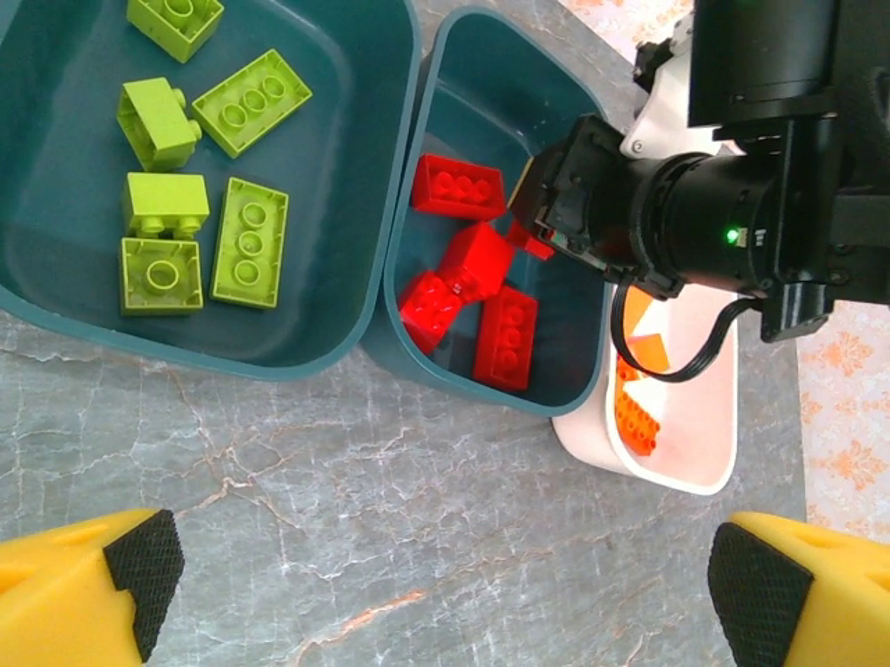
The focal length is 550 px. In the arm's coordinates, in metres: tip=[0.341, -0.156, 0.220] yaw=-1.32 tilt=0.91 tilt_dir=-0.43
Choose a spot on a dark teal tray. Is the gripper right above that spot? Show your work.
Dark teal tray: pixel (70, 52)
Spot straight below the gripper: (175, 485)
Offset right in the picture: about -0.064 m
Offset up in the picture: about 0.198 m
Picture right, in the arm's axes = (cos(yaw), sin(yaw)) = (cos(-1.32), sin(-1.32)) = (0.248, -0.969)
Picture up, in the arm's axes = (-sin(yaw), cos(yaw)) = (0.969, 0.248)
Move = offset right * picture right + offset up * picture up = -0.064 * (0.248, -0.969) + 0.198 * (0.969, 0.248) = (0.176, 0.111) m
Goal = tip + move = (0.341, -0.156) + (0.176, 0.111) = (0.517, -0.045) m
Distance to move = sqrt(0.176^2 + 0.111^2) = 0.208 m
Lined up (within 0.02 m)? 0.208 >= 0.02, so no
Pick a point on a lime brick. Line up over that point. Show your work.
Lime brick: pixel (255, 216)
Spot straight below the gripper: (175, 485)
Offset right in the picture: about 0.025 m
Offset up in the picture: about 0.137 m
Picture right, in the arm's axes = (cos(yaw), sin(yaw)) = (cos(-1.32), sin(-1.32)) = (0.248, -0.969)
Picture up, in the arm's axes = (-sin(yaw), cos(yaw)) = (0.969, 0.248)
Move = offset right * picture right + offset up * picture up = 0.025 * (0.248, -0.969) + 0.137 * (0.969, 0.248) = (0.139, 0.010) m
Goal = tip + move = (0.341, -0.156) + (0.139, 0.010) = (0.480, -0.146) m
Distance to move = sqrt(0.139^2 + 0.010^2) = 0.139 m
Already lined up (within 0.02 m)? 0.139 >= 0.02, so no
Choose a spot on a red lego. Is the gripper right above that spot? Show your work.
Red lego: pixel (505, 343)
Spot straight below the gripper: (175, 485)
Offset right in the picture: about 0.190 m
Offset up in the picture: about 0.084 m
Picture right, in the arm's axes = (cos(yaw), sin(yaw)) = (cos(-1.32), sin(-1.32)) = (0.248, -0.969)
Picture up, in the arm's axes = (-sin(yaw), cos(yaw)) = (0.969, 0.248)
Move = offset right * picture right + offset up * picture up = 0.190 * (0.248, -0.969) + 0.084 * (0.969, 0.248) = (0.129, -0.163) m
Goal = tip + move = (0.341, -0.156) + (0.129, -0.163) = (0.470, -0.319) m
Distance to move = sqrt(0.129^2 + (-0.163)^2) = 0.208 m
Lined up (within 0.02 m)? 0.208 >= 0.02, so no
